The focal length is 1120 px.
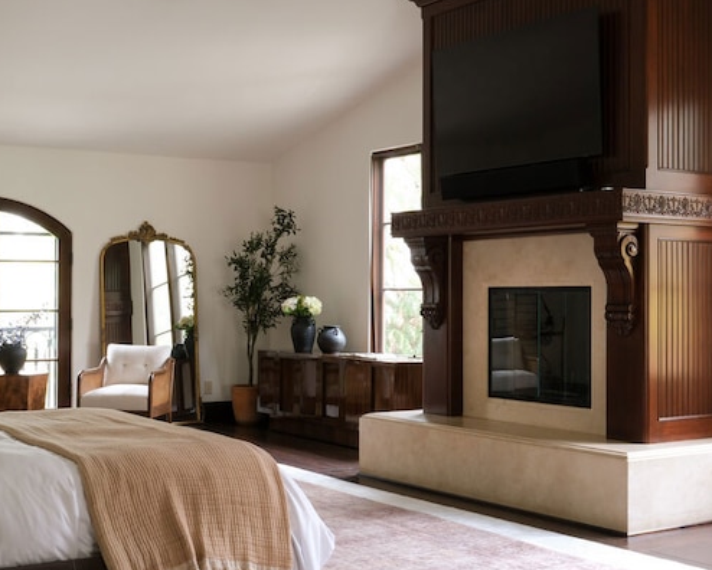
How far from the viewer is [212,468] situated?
373 centimetres

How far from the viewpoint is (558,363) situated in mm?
6296

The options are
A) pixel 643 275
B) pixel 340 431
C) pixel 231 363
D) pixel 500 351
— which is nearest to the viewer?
pixel 643 275

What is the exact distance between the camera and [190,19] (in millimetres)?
7233

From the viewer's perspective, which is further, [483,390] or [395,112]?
[395,112]

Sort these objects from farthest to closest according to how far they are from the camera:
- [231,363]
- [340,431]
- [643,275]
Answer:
[231,363] > [340,431] > [643,275]

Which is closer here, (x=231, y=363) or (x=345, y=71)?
(x=345, y=71)

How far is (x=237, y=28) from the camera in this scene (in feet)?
24.4

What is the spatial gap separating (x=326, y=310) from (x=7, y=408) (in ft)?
8.79

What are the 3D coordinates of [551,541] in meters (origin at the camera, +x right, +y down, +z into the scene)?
(0.89, 1.18, 5.14)

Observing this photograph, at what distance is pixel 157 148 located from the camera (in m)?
9.50

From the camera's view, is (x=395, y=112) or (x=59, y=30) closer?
(x=59, y=30)

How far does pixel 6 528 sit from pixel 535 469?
3.15m

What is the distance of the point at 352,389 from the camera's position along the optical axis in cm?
825

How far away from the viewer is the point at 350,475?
7.00m

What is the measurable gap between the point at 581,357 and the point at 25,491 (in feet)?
11.6

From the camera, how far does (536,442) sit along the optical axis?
5.79 m

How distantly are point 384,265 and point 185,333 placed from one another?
196cm

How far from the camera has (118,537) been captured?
3.47 meters

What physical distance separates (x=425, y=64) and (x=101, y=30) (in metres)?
2.10

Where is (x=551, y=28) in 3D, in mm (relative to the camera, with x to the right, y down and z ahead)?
(1045, -1377, 6012)

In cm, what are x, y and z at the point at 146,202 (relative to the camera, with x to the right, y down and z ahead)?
(-180, -71, 957)

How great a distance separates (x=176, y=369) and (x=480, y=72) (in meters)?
4.28
